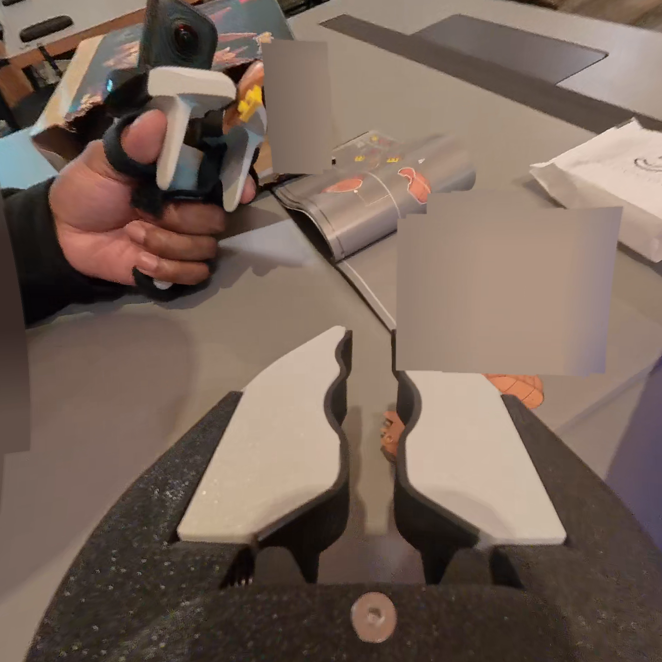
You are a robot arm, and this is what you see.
Quick one: depth of point x=631, y=581, in inches? No need to be exact. Just the number. -> 2
Checking: how far is point x=631, y=581 from point x=581, y=48, in inches? No need to be exact. Just the number. -> 22
Is point x=451, y=513 more in the foreground than point x=523, y=409? -> yes
How far does the camera sit from point x=581, y=48, in inches? No need to be exact. Just the number. -> 16
Measure point x=609, y=27 to point x=261, y=474, straight line. (Unit: inches) No need to be exact. Just the number. -> 24
Point x=609, y=27 vs point x=182, y=519: is the first one farther from the camera? -> yes
How far do you reckon point x=182, y=519 is from point x=523, y=409, in inches? No need to be exact. Just the number. -> 3
